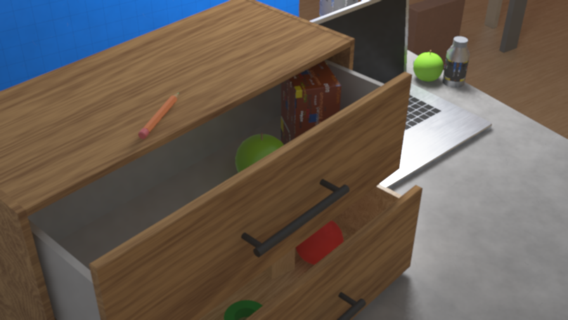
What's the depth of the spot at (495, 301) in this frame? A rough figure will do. Roughly 41in
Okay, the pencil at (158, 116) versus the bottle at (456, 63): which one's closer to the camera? The pencil
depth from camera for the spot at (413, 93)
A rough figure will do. Roughly 59in
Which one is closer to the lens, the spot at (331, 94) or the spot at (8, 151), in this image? The spot at (8, 151)
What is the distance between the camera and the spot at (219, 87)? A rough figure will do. Roughly 34in
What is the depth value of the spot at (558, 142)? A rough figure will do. Roughly 54in
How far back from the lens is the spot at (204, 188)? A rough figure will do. Roughly 38in
